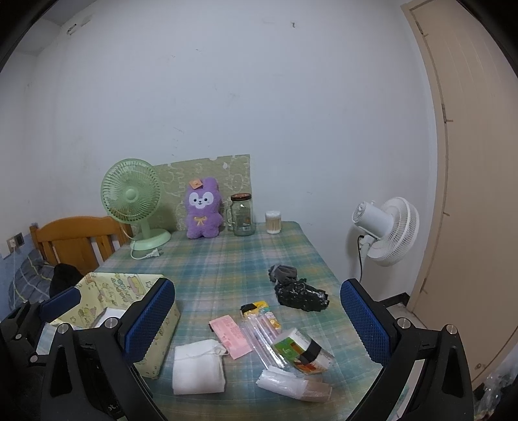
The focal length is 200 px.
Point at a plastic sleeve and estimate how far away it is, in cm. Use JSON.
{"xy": [291, 385], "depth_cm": 18.4}
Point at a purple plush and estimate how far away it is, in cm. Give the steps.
Pixel: (203, 209)
Edges: (186, 209), (221, 207)
Size in pixels = √((221 - 186)² + (209 - 207)²) = 35 px
Actual size ≈ 13.1 cm
Depth = focal length × actual size / size in pixels = 200 × 13.1 / 35 = 74.9 cm
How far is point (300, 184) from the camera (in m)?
0.78
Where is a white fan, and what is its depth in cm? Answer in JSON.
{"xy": [385, 229], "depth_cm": 64.7}
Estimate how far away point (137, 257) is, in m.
0.58
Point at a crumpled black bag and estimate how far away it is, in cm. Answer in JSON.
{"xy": [300, 295], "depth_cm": 34.2}
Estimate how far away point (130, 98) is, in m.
0.59
